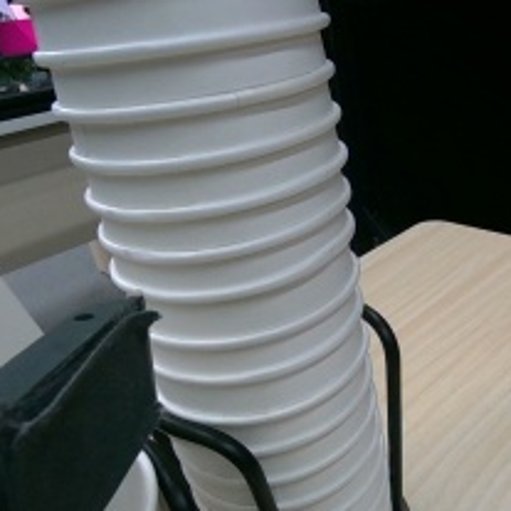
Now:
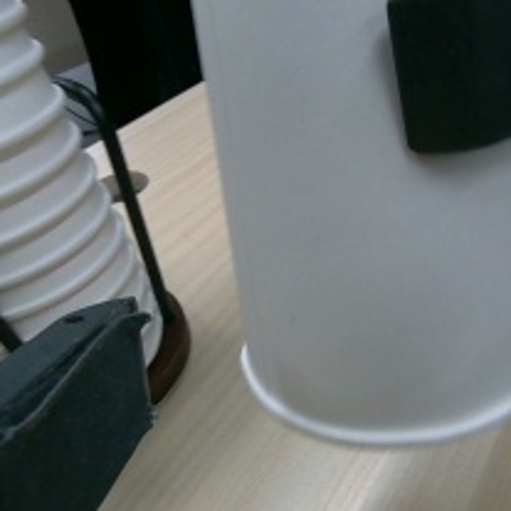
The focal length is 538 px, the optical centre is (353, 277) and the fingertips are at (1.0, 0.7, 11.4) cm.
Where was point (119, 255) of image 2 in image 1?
[377, 478]
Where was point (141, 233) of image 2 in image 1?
[396, 434]
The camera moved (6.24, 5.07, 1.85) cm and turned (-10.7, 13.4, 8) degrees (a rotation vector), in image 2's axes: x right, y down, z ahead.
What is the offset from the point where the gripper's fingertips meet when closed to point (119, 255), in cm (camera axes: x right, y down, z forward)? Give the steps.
Same point in image 1: (377, 478)
Lens distortion: small
Without the rotation = (377, 478) rotated by (10.7, -13.4, -8) degrees = (272, 375)
Parallax in x = 272 - 119 = 153 px
Pixels from centre = 272 - 353 = -81 px
Depth = (focal length × move right - pixels from centre × move ahead) / parallax = (538 × 6.24 - (-81) × 1.85) / 153 = (3357.12 - (-149.85)) / 153 = 3506.97 / 153 = 22.9 cm
Right of the camera = (x - centre x) × depth / focal length = (119 - 353) × 22.9 / 538 = -10.0 cm
Down from the camera = (y - centre y) × depth / focal length = (255 - 277) × 22.9 / 538 = -0.9 cm
From the fingertips = (right, down, depth) - fingertips = (-10.0, -0.9, 22.9) - (1.0, 0.7, 11.4) = (-11.0, -1.6, 11.5) cm
If I closed now, would that point be between the fingertips? no
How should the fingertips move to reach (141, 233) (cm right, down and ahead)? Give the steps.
Same point in image 1: (396, 434)
Lens distortion: small
Without the rotation = (396, 434) rotated by (10.7, -13.4, -8) degrees = (284, 331)
Parallax in x = 284 - 141 = 143 px
Pixels from centre = 284 - 353 = -69 px
Depth = (focal length × move right - pixels from centre × move ahead) / parallax = (538 × 6.24 - (-69) × 1.85) / 143 = (3357.12 - (-127.65)) / 143 = 3484.77 / 143 = 24.4 cm
Right of the camera = (x - centre x) × depth / focal length = (141 - 353) × 24.4 / 538 = -9.6 cm
Down from the camera = (y - centre y) × depth / focal length = (233 - 277) × 24.4 / 538 = -2.0 cm
From the fingertips = (right, down, depth) - fingertips = (-9.6, -2.0, 24.4) - (1.0, 0.7, 11.4) = (-10.6, -2.7, 13.0) cm
If I closed now, would that point be between the fingertips? no
